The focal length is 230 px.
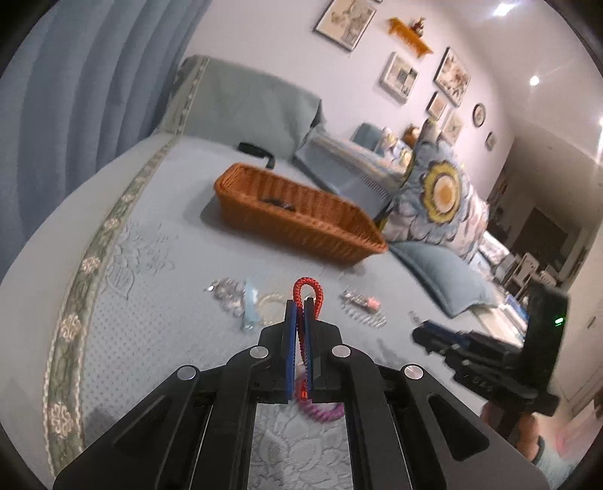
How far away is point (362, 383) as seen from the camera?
0.062m

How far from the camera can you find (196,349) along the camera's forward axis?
16.6cm

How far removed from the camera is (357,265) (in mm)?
415

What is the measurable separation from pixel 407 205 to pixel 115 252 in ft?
2.068

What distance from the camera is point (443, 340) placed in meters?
0.177

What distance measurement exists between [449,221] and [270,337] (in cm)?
68.7

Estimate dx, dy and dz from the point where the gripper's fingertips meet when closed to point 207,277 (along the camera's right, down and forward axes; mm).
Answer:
(-103, -4, 110)

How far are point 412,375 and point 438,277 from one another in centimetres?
52.9

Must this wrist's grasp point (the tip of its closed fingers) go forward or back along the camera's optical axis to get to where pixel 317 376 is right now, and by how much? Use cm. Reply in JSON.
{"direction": "back", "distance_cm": 6.0}

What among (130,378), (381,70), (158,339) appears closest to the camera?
(130,378)

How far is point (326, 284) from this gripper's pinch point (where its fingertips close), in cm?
19.5

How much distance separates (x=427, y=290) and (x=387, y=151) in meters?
1.102

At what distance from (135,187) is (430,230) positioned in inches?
28.22

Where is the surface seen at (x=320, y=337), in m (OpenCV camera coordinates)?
(0.008, 0.036, 0.090)

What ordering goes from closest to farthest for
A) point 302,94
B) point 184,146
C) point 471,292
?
point 471,292 → point 184,146 → point 302,94

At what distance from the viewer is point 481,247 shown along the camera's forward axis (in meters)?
1.766

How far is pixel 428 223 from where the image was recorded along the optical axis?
57.5cm

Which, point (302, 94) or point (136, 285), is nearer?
point (136, 285)

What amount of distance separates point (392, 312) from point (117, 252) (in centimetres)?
38.5

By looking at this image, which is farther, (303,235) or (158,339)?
(303,235)

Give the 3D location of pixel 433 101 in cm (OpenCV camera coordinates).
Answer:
(113.6, -126.8, 144.1)

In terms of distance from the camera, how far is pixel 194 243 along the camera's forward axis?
0.279 metres

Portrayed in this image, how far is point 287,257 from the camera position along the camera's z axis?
34.1 centimetres

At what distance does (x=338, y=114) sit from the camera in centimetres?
134.6

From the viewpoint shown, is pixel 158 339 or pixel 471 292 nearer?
pixel 158 339

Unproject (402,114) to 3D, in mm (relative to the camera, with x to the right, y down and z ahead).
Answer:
(791, -1054, 1470)

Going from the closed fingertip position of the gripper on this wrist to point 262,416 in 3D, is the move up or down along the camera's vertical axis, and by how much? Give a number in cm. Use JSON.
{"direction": "down", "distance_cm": 9.2}
